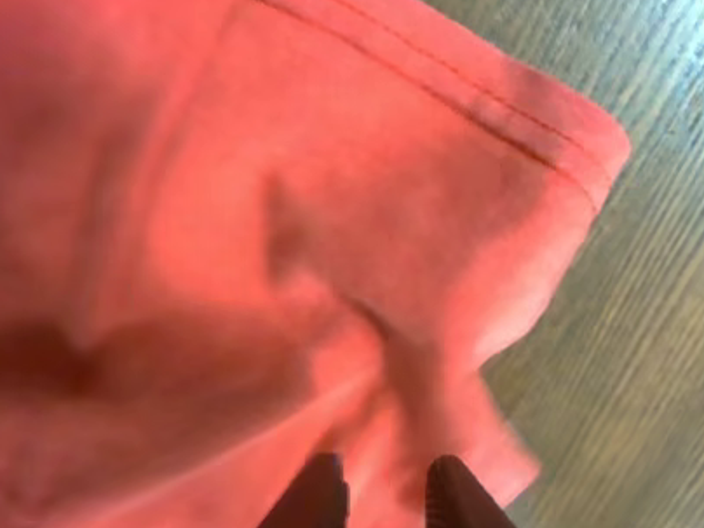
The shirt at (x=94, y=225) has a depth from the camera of 13.5 centimetres.
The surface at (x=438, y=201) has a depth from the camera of 12.4 centimetres.
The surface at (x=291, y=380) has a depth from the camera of 14.1 centimetres.
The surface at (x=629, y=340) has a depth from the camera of 13.8 centimetres.
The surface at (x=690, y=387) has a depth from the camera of 14.1 centimetres.
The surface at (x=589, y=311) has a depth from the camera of 13.6 centimetres.
